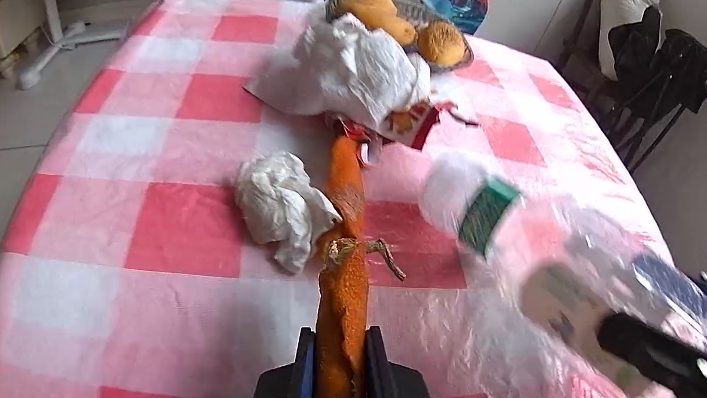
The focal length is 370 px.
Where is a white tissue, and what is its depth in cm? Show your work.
Location: (275, 196)
Edges: (250, 233), (313, 187)
Size in the image = √((313 - 250)² + (233 - 187)²) = 78 px
Actual size ≈ 3.7 cm
Depth = focal length · actual size / size in the image = 370 · 3.7 / 78 = 17.6 cm
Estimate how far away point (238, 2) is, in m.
0.316
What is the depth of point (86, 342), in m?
0.126
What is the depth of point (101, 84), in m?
0.213
